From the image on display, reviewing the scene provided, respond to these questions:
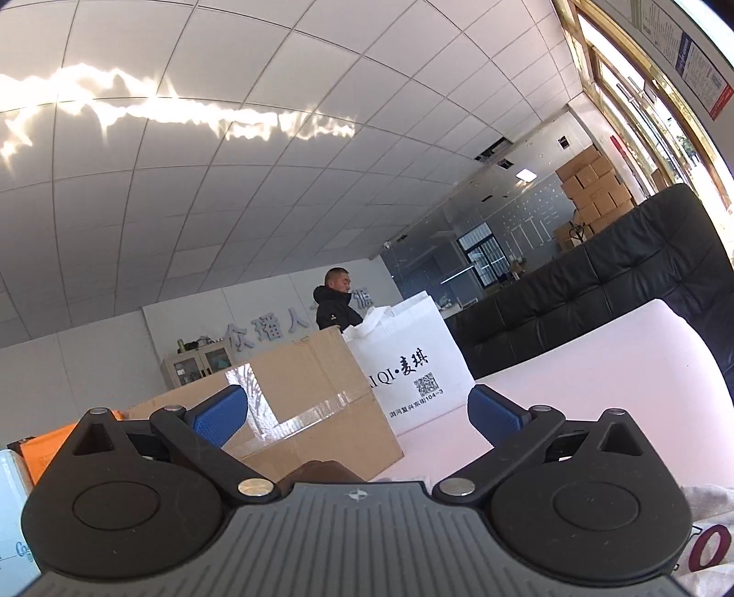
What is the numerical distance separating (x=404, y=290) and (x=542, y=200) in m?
3.25

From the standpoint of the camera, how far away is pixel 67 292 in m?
2.45

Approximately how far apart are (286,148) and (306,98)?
517 millimetres

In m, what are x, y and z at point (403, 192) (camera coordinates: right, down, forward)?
(0.641, -1.515, 4.413)

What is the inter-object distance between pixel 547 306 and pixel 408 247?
16.493ft

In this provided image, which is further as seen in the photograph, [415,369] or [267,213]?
[267,213]

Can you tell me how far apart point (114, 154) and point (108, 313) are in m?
2.48

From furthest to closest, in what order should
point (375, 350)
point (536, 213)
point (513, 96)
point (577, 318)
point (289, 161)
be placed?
1. point (536, 213)
2. point (513, 96)
3. point (289, 161)
4. point (577, 318)
5. point (375, 350)

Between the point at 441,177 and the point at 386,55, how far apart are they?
2645 mm

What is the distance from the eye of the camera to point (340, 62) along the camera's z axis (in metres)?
1.86

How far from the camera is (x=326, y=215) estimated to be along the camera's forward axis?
4.03 meters

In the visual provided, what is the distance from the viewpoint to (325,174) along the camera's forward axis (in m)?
3.17

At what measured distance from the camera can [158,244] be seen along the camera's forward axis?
2777mm

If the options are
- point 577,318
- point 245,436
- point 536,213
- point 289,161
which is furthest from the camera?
point 536,213

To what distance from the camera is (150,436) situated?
76mm

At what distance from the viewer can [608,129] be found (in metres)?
3.20

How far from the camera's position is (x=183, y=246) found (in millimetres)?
3052

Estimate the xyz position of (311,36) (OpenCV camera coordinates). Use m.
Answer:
(-0.259, -1.581, 1.547)

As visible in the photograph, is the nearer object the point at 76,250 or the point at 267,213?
the point at 76,250

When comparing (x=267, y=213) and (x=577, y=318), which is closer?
(x=577, y=318)

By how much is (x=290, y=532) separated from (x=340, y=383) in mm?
553

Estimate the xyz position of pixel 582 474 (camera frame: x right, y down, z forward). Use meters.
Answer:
(0.046, 0.034, 0.052)

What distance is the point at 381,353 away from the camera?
2.287 feet
